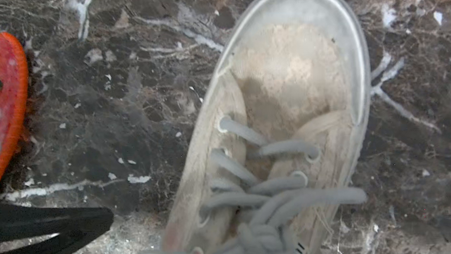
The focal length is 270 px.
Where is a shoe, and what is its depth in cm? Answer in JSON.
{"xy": [285, 174], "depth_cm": 12.6}
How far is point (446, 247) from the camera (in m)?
0.164
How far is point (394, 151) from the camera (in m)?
0.174
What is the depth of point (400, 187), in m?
0.171
